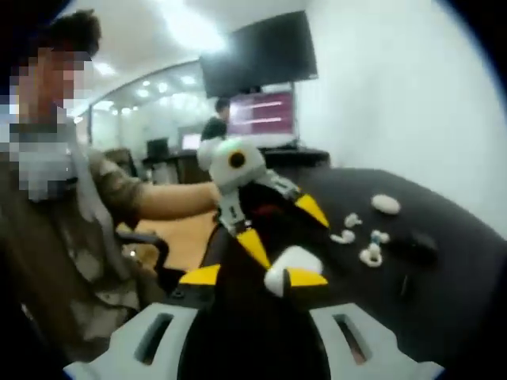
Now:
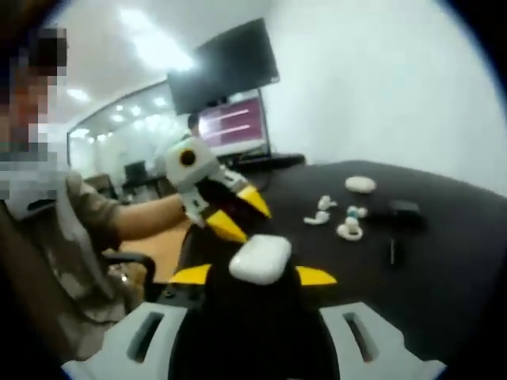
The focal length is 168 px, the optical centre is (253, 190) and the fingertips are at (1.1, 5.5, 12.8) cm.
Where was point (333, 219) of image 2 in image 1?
[357, 240]
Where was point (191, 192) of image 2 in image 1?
[231, 195]
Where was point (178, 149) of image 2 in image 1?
[229, 150]
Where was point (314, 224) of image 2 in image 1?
[340, 243]
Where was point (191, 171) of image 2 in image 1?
[238, 173]
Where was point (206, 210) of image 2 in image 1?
[241, 224]
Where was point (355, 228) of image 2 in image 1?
[376, 254]
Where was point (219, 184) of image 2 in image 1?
[267, 189]
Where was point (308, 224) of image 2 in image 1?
[335, 242]
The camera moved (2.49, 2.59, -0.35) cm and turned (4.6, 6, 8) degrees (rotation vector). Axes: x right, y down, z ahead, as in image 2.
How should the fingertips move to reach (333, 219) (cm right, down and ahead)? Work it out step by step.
Match in image 1: (357, 240)
Lens distortion: too large to triangulate
Depth ≈ 20.3 cm
Right of the camera ≈ 10.6 cm
Down from the camera ≈ 3.9 cm
From the fingertips = (right, down, depth) - fingertips = (10.6, 3.9, 20.3) - (1.1, 5.5, 12.8) = (9.5, -1.6, 7.5) cm
Between the fingers? no
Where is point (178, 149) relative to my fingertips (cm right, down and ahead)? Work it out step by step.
Match in image 1: (229, 150)
Lens distortion: too large to triangulate
Depth ≈ 20.7 cm
Right of the camera ≈ -10.2 cm
Down from the camera ≈ -5.6 cm
From the fingertips = (right, down, depth) - fingertips = (-10.2, -5.6, 20.7) - (1.1, 5.5, 12.8) = (-11.3, -11.1, 7.9) cm
Between the fingers? no
